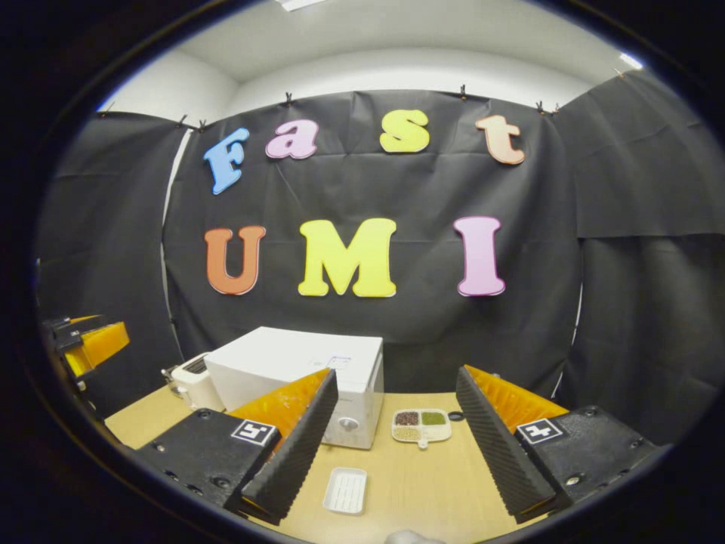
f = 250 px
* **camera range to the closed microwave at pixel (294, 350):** 60.2 cm
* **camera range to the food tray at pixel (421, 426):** 52.3 cm
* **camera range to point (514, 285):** 73.9 cm
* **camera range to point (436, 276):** 80.8 cm
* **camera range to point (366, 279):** 86.7 cm
